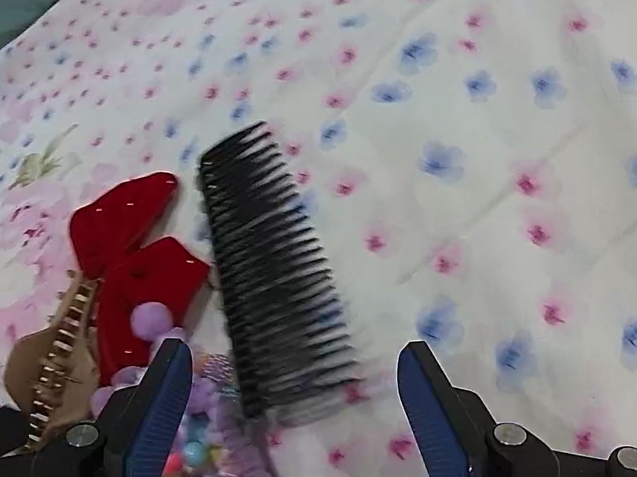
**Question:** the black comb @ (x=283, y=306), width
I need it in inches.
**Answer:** 1.8 inches

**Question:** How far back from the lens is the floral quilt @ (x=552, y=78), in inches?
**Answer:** 5.8 inches

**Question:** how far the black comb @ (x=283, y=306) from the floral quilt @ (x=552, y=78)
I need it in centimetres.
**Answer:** 13.9 centimetres

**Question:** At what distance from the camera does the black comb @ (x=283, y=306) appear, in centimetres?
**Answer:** 16.0 centimetres

